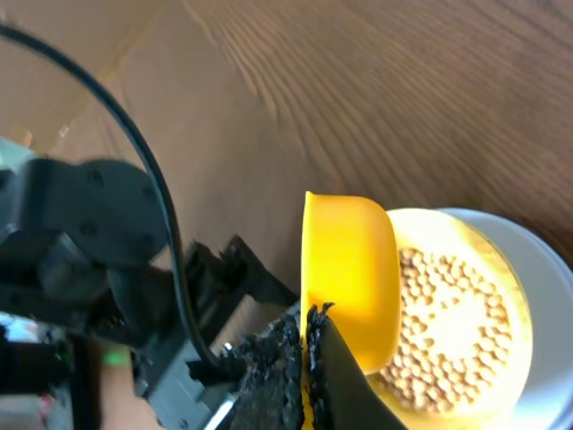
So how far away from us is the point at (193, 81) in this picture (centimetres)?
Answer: 57 centimetres
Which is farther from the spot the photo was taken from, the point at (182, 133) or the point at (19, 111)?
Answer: the point at (19, 111)
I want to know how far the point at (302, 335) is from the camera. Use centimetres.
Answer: 9 centimetres
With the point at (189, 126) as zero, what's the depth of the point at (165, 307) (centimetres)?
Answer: -28 centimetres
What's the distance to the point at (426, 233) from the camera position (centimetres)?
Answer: 22 centimetres
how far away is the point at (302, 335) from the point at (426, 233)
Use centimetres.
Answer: 15 centimetres
